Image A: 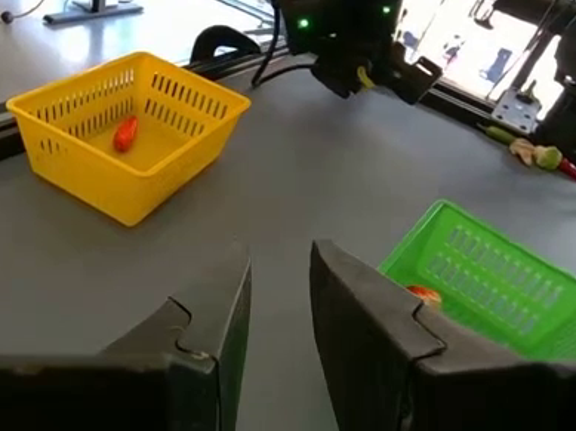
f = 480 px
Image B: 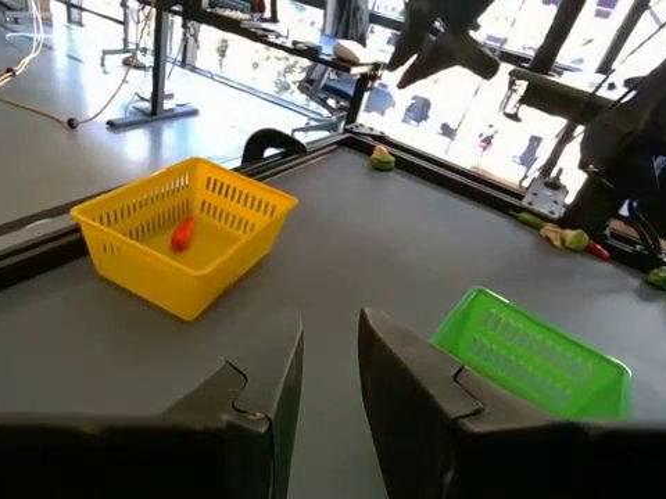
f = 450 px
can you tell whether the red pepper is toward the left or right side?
Left
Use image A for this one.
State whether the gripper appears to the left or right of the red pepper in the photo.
Right
